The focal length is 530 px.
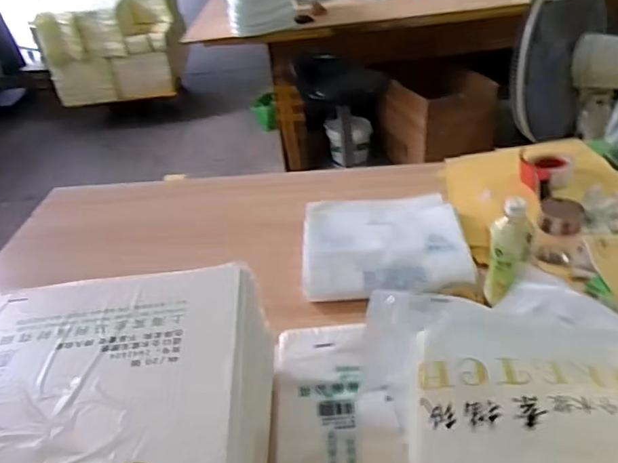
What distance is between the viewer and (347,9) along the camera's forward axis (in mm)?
2741

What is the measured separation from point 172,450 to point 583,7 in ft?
4.63

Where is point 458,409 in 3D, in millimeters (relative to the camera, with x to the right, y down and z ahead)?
(150, 179, 539)

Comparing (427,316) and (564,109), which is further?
(564,109)

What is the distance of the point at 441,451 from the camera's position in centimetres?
51.8

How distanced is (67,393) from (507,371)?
0.48 meters

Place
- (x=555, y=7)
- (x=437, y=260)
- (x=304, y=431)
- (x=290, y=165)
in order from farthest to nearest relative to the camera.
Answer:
(x=290, y=165), (x=555, y=7), (x=437, y=260), (x=304, y=431)

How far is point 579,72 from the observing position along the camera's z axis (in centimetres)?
131.0

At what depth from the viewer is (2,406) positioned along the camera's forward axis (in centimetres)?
58.3

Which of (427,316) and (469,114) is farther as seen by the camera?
(469,114)

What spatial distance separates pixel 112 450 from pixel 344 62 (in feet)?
6.38

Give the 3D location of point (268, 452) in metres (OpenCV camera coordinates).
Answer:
(-0.051, 0.283, 0.676)

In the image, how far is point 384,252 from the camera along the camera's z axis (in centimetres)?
98.4

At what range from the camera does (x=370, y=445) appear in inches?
28.25

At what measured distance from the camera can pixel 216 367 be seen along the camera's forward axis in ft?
1.97

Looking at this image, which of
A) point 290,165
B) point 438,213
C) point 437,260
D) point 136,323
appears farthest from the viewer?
point 290,165

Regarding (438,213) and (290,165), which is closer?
(438,213)

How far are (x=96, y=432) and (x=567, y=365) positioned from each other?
1.620 ft

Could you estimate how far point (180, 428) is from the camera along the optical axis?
0.54 m

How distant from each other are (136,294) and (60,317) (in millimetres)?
107

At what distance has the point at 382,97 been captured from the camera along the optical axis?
2.76m

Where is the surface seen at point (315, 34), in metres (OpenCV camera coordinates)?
(0.033, -0.980, 2.622)

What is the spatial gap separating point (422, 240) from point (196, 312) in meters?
0.49
